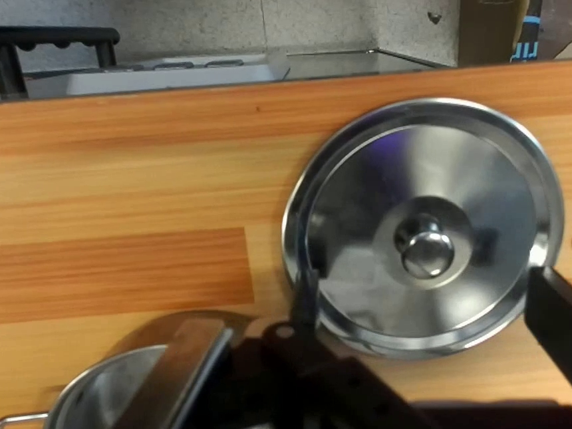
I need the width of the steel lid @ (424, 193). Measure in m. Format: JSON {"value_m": 0.096}
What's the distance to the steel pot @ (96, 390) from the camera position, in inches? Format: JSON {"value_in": 6.6}
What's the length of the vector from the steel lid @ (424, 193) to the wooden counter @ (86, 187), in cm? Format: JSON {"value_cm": 11.1}
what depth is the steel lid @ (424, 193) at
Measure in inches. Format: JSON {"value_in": 6.4}
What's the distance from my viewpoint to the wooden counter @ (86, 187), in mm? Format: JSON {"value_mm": 161}
